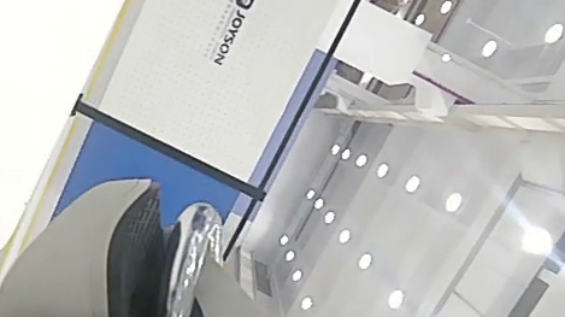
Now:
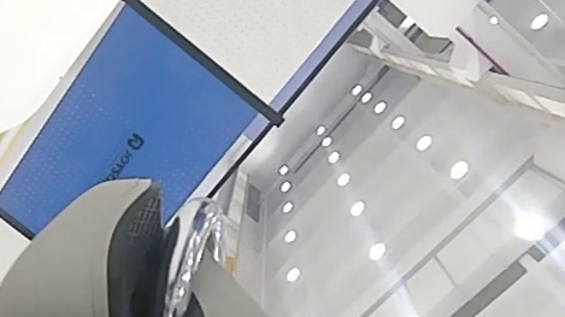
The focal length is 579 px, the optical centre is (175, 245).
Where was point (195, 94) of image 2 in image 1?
[177, 187]
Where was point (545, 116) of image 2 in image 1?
[520, 133]
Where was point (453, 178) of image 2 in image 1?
[450, 211]
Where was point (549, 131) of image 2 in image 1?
[529, 146]
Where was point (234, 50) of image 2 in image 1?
[204, 139]
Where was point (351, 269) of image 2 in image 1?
out of view
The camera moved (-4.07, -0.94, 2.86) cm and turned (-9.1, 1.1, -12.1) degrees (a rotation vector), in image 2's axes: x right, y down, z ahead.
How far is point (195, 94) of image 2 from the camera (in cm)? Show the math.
Match in image 1: (177, 187)
Lens distortion: small
Corrected for the turn = (177, 187) rotated by (9.1, -1.1, 12.1) degrees = (188, 93)
Parallax in x = 188 − 195 = -7 px, too small to triangulate
Depth by eye ≈ 325.0 cm
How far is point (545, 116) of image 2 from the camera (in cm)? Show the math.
Match in image 1: (520, 133)
Lens distortion: too large to triangulate
Depth by eye ≈ 847.7 cm
